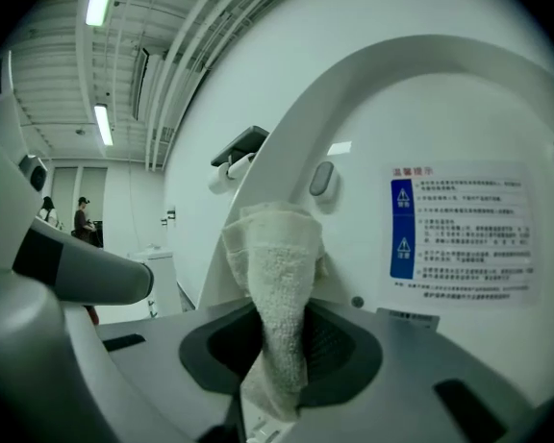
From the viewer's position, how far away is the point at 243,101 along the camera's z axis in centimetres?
57.2

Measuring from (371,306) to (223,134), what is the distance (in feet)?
2.88

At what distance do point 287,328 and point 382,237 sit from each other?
0.306 ft

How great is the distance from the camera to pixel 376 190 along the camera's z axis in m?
0.10

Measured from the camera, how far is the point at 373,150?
0.370 feet

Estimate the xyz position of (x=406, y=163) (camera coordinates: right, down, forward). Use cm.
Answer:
(10.7, -5.0, 9.3)

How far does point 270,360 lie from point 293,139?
0.19 m

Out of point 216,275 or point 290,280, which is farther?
point 216,275

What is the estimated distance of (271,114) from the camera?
1.435 feet

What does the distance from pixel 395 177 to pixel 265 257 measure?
4.72 inches

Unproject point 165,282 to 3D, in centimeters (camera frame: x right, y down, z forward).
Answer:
(-50.6, 26.8, 53.9)

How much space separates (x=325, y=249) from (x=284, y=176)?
8.1 cm

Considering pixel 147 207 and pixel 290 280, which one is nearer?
pixel 290 280

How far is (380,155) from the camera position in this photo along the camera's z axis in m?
0.11

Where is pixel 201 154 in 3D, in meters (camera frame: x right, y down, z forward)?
(-0.539, -0.484, 0.934)

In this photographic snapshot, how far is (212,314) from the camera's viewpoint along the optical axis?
66 mm

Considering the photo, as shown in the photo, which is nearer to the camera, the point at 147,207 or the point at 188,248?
the point at 188,248

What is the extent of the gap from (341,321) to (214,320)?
2.54 inches

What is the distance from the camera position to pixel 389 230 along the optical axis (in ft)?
0.31

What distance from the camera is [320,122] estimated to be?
0.474ft

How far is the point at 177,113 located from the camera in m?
1.68

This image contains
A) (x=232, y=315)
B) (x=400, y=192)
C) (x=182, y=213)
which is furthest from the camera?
(x=182, y=213)

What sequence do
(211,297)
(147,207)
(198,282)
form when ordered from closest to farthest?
(211,297) < (198,282) < (147,207)
